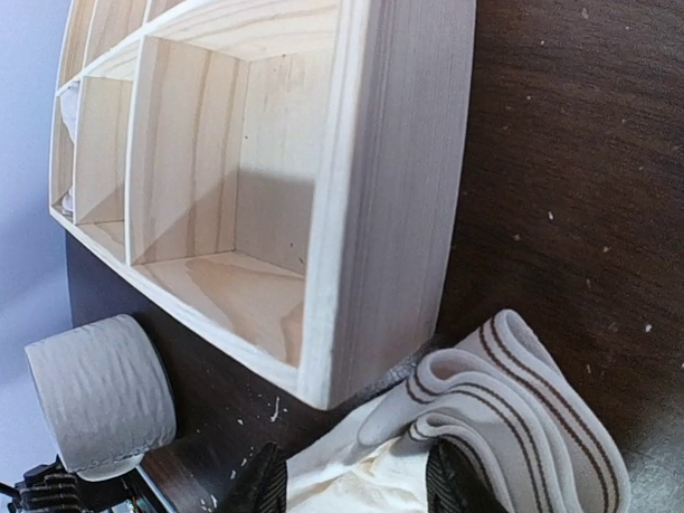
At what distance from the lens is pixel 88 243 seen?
150 millimetres

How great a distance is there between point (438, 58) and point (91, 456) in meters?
0.265

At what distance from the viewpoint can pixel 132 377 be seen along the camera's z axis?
0.201 metres

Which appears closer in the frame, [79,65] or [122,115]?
[122,115]

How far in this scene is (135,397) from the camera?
0.198m

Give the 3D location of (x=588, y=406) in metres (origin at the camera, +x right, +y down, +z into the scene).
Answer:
(0.064, 0.039, 0.079)

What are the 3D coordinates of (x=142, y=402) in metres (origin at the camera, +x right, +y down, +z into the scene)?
(-0.123, 0.090, 0.200)

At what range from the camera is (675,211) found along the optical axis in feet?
0.206

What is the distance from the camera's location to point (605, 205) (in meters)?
0.074

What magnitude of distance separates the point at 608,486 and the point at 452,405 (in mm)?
53

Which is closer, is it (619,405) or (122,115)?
(619,405)

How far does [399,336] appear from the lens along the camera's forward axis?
0.085m

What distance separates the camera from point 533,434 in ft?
0.265

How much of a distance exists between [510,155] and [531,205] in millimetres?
13

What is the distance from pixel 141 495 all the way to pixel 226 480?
23.6 cm

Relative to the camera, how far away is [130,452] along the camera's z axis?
202 mm

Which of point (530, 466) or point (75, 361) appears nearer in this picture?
point (530, 466)

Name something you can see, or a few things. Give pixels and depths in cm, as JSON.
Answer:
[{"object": "brown-striped waistband", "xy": [524, 406], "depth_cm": 8.3}, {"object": "grey roll", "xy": [100, 395], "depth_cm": 18.3}, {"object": "cream cloth", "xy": [362, 484], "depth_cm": 11.4}]
